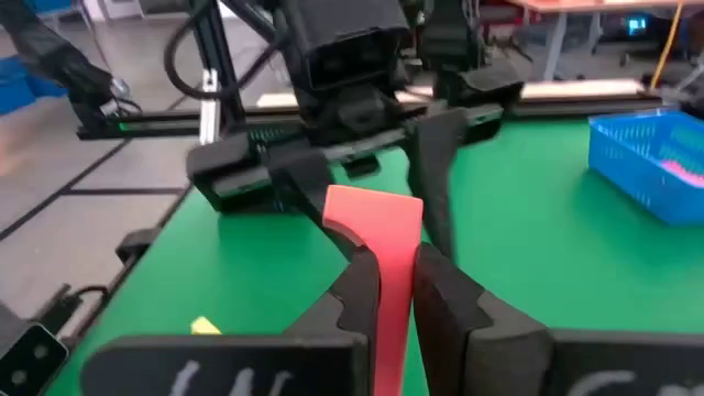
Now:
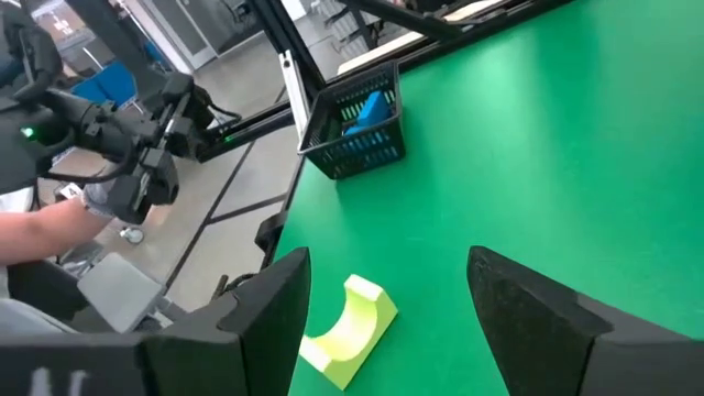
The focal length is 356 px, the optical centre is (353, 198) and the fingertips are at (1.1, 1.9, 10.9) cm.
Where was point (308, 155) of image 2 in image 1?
[198, 185]
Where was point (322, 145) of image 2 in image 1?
[218, 181]
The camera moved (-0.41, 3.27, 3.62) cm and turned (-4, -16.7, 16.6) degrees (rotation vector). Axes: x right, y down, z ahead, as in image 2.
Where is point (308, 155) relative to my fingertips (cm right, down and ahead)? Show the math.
Same point in image 1: (198, 185)
Lens distortion: small
Without the rotation = (198, 185) rotated by (4, 16.7, -16.6) degrees = (308, 189)
Parallax in y = 189 - 155 = 34 px
Pixels from centre = 189 - 198 = -9 px
Depth = (focal length * move down - pixels from centre * move ahead) / parallax = (356 * 3.27 - (-9) * 3.62) / 34 = (1164.12 - (-32.58)) / 34 = 1196.7 / 34 = 35.2 cm
Right of the camera = (x - centre x) * depth / focal length = (308 - 353) * 35.2 / 356 = -4.4 cm
Down from the camera = (y - centre y) * depth / focal length = (155 - 198) * 35.2 / 356 = -4.3 cm
From the fingertips = (right, down, depth) - fingertips = (-4.4, -4.3, 35.2) - (1.1, 1.9, 10.9) = (-5.5, -6.2, 24.3) cm
Between the fingers? no
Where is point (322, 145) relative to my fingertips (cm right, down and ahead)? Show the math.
Same point in image 1: (218, 181)
Lens distortion: small
Without the rotation = (218, 181) rotated by (4, 16.7, -16.6) degrees = (323, 181)
Parallax in y = 181 - 145 = 36 px
Pixels from centre = 181 - 198 = -17 px
Depth = (focal length * move down - pixels from centre * move ahead) / parallax = (356 * 3.27 - (-17) * 3.62) / 36 = (1164.12 - (-61.54)) / 36 = 1225.66 / 36 = 34.0 cm
Right of the camera = (x - centre x) * depth / focal length = (322 - 353) * 34.0 / 356 = -3.0 cm
Down from the camera = (y - centre y) * depth / focal length = (145 - 198) * 34.0 / 356 = -5.1 cm
From the fingertips = (right, down, depth) - fingertips = (-3.0, -5.1, 34.0) - (1.1, 1.9, 10.9) = (-4.1, -7.0, 23.1) cm
Between the fingers? no
